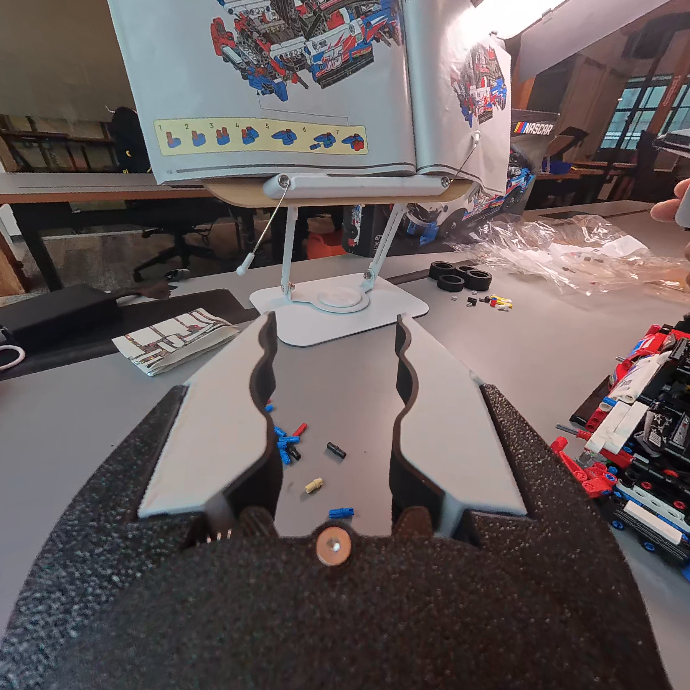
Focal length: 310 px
<question>Which is more close to camera, the tan pin near x=314, y=485 or the grey worktop near x=493, y=350?</question>
<answer>the tan pin</answer>
<question>Which object has the greater depth, pixel x=12, y=208 or pixel x=634, y=63?</question>
<answer>pixel x=634, y=63</answer>
<question>Identify the one closer to the camera: the folded sticker sheet near x=176, y=338 or the single blue pin near x=340, y=512.</question>
<answer>the single blue pin</answer>
<question>Find the distance between pixel x=36, y=4 and the camera. Report lengths in m. Round it.</question>
<answer>2.31 meters</answer>
<question>So which is further, pixel x=569, y=135 or pixel x=489, y=470?</question>
<answer>pixel x=569, y=135</answer>
<question>What distance is pixel x=577, y=75 from the camera at in m? Round it.</question>
<answer>4.69 meters</answer>
